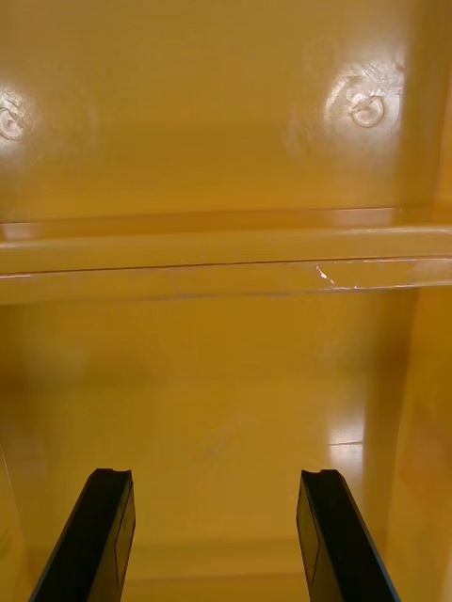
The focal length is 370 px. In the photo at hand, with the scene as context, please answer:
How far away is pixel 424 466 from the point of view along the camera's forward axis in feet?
0.842

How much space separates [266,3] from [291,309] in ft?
0.583

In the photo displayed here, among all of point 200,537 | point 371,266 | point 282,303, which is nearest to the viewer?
point 371,266

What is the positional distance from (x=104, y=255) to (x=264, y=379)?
14.8cm

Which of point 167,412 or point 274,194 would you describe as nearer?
point 274,194

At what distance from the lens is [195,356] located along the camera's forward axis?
0.850ft

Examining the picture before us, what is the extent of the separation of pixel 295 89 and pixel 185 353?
178 millimetres

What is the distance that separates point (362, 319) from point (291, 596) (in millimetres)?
244

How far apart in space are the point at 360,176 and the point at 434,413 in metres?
0.162

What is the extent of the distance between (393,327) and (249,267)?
0.138 m

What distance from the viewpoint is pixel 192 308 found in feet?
0.817

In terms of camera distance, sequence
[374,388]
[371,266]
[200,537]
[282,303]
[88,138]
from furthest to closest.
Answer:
[200,537] → [374,388] → [282,303] → [88,138] → [371,266]

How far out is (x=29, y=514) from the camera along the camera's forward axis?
29.5cm

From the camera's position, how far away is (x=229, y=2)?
0.653 ft

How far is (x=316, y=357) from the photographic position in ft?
0.860

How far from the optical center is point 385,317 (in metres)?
0.255

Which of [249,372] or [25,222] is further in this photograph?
[249,372]

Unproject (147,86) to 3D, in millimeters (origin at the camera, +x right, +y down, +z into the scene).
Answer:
(-40, -122, 210)

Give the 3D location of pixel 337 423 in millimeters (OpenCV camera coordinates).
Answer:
(90, 93, 278)

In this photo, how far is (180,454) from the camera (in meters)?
0.282

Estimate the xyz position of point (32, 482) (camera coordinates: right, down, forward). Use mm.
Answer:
(-144, 141, 286)

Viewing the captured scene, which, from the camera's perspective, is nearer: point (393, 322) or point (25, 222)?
point (25, 222)

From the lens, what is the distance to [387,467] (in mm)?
291
